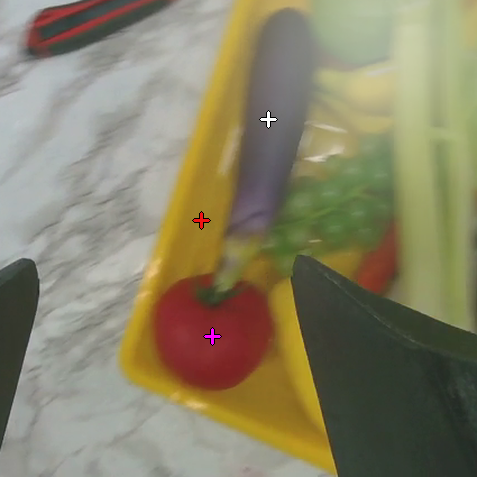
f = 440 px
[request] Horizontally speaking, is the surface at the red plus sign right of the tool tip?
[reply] Yes.
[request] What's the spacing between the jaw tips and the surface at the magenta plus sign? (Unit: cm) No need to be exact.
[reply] 13
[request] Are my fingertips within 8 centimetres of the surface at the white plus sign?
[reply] No.
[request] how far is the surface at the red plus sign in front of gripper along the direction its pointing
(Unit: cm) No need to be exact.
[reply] 12
